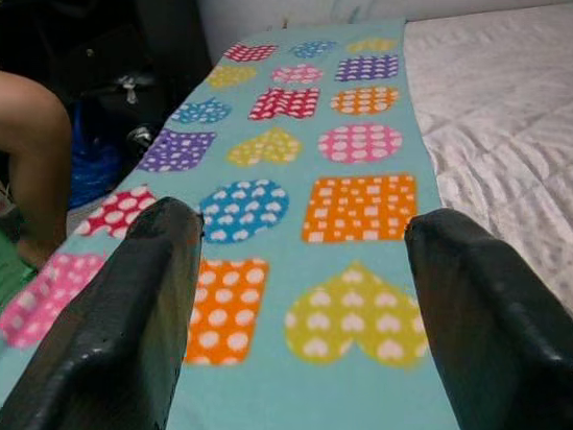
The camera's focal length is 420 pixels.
| yellow heart pixel | (359, 321) |
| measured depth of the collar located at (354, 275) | not in frame |
